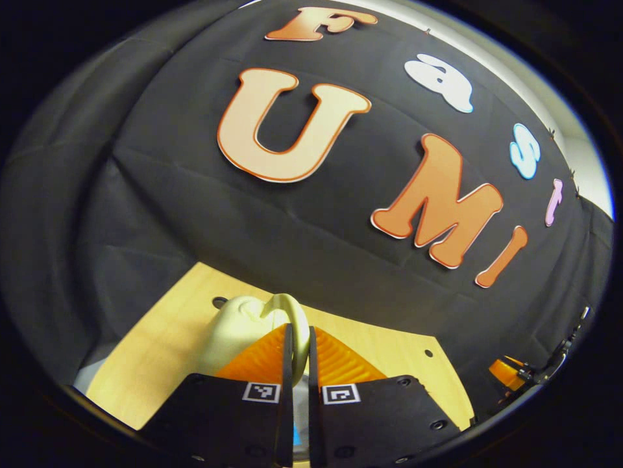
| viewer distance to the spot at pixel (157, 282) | 60cm |
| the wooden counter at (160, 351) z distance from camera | 29cm |
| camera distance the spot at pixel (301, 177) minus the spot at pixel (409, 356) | -14cm |
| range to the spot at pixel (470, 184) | 44cm |
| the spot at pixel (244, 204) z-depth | 51cm |
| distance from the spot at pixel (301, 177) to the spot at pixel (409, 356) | 80cm |
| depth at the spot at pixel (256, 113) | 41cm |
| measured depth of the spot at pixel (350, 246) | 54cm |
